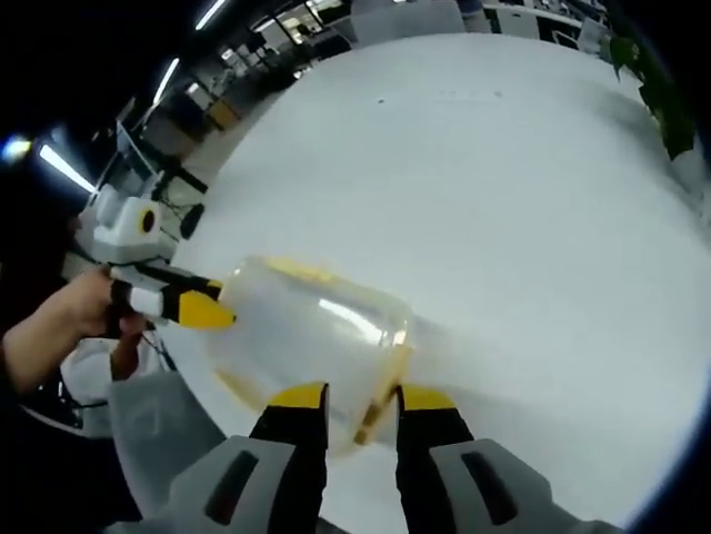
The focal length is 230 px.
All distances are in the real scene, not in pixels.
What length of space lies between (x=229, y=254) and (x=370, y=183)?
26.0cm

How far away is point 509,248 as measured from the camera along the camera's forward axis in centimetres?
18.2

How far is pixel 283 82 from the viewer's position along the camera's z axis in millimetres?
3270

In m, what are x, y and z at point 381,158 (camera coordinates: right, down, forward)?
(0.029, -0.153, 0.287)

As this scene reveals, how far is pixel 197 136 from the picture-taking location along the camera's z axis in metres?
3.468

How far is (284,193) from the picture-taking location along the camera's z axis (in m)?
0.348

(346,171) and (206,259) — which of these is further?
(206,259)

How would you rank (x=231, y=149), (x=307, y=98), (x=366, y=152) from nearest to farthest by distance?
1. (x=366, y=152)
2. (x=307, y=98)
3. (x=231, y=149)

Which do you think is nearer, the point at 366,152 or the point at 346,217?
the point at 346,217

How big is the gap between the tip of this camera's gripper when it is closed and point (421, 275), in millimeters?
107

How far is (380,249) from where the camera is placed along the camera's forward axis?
0.237 m

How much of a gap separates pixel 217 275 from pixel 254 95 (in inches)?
188.53

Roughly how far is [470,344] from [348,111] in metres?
0.443

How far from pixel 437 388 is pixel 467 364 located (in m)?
0.031

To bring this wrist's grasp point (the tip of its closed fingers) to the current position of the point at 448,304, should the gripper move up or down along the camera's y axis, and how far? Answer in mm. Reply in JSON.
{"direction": "up", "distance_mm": 29}

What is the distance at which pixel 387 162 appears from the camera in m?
0.280

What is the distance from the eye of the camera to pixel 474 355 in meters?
0.165

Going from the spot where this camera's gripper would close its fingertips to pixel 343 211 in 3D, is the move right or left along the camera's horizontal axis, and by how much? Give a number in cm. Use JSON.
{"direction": "left", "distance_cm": 3.1}

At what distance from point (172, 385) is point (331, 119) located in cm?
60.0

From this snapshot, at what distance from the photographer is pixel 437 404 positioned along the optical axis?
0.270 ft

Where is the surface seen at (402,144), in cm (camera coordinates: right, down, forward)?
(5.8, -17.6, 28.3)

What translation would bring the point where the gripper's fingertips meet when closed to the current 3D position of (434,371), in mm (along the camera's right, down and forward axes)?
(50, 25, 47)

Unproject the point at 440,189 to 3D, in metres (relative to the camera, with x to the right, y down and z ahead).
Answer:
(0.087, -0.090, 0.233)

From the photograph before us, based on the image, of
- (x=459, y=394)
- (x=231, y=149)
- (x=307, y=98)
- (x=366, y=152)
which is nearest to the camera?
(x=459, y=394)

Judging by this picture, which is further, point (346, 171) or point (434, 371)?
point (346, 171)

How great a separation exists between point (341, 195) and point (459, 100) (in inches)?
10.07

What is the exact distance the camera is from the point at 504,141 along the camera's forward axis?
0.719ft
